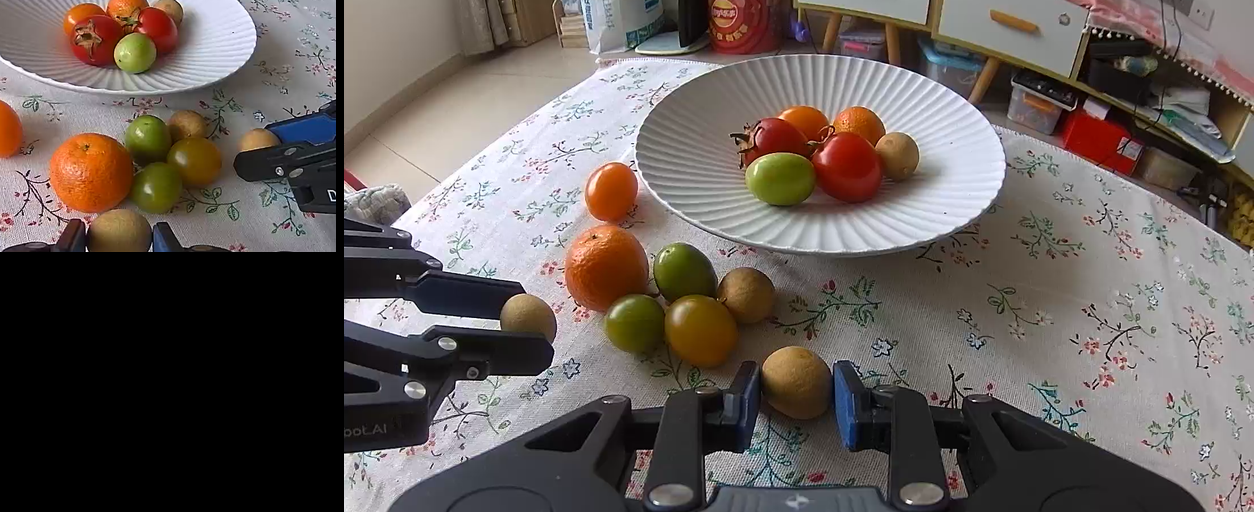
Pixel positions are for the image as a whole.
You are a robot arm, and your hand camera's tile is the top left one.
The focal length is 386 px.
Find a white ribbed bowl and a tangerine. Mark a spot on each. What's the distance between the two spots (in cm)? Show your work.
White ribbed bowl: pixel (27, 31), depth ≈ 27.2 cm
Tangerine: pixel (91, 173), depth ≈ 17.8 cm
Difference across the image ≈ 11.1 cm
Depth difference = 27.2 − 17.8 = 9.4 cm
Distance = √(difference across the image² + depth difference²) = √(11.1² + 9.4²) = 14.5 cm
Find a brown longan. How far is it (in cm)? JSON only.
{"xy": [119, 237], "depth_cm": 14.2}
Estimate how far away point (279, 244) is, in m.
0.189
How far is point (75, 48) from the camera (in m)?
0.256
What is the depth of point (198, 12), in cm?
30.4
